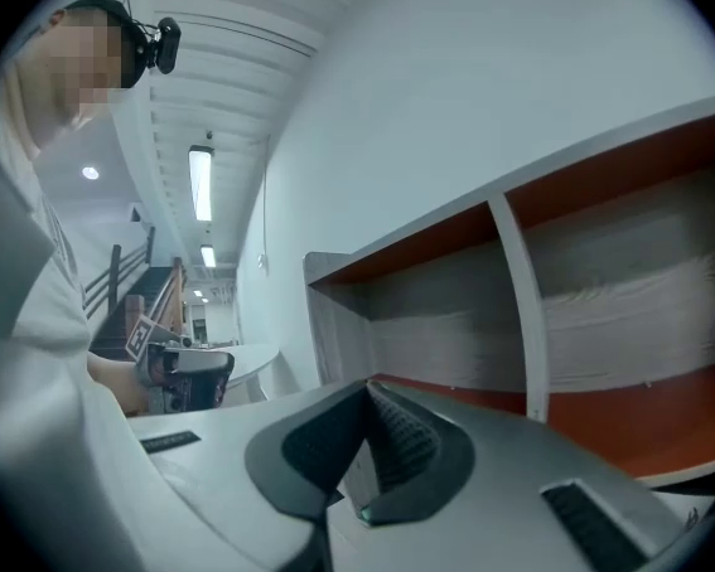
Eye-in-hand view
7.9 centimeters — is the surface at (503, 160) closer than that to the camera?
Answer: No.
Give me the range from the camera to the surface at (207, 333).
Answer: 505.8 centimeters.
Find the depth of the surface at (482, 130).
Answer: 19.0 centimeters.
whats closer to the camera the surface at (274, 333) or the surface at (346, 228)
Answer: The surface at (346, 228).
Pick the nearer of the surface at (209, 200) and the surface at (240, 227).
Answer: The surface at (209, 200).
